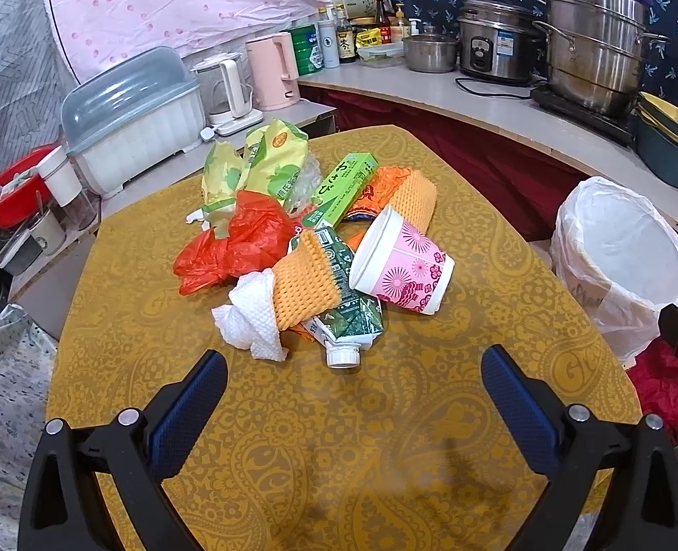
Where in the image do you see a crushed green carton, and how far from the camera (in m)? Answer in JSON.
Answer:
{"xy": [346, 319], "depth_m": 0.262}

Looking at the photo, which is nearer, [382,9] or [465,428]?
[465,428]

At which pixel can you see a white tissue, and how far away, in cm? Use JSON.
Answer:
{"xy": [252, 322], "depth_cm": 24.7}

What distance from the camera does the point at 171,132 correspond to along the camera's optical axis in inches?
25.68

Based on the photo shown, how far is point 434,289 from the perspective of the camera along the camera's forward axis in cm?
27.5

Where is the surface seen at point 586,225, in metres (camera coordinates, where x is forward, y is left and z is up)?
(0.403, -0.420, 0.079)

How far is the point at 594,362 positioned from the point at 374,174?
14.20 inches

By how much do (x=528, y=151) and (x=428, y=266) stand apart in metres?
0.42

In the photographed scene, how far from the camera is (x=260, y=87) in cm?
80.4

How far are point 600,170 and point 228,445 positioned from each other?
0.65 m

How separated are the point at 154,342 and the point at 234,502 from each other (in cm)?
20.4

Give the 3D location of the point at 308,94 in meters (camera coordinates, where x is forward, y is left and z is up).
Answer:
(0.894, 0.104, 0.590)

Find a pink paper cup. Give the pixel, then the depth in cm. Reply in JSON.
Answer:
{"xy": [404, 266], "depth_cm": 26.6}

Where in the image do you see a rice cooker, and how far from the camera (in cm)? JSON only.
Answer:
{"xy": [495, 48], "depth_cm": 60.4}

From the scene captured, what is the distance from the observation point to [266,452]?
22.7 cm

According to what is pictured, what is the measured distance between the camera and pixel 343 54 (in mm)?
946

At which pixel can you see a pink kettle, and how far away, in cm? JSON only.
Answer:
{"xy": [275, 73], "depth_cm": 76.8}

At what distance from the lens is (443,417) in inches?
8.91

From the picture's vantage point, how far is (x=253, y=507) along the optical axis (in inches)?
7.67

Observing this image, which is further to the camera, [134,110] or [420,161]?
[134,110]

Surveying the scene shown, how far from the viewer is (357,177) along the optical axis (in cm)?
37.5

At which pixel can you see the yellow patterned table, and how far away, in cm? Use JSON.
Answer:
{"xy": [331, 436], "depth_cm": 23.2}

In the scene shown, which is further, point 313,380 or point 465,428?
point 313,380
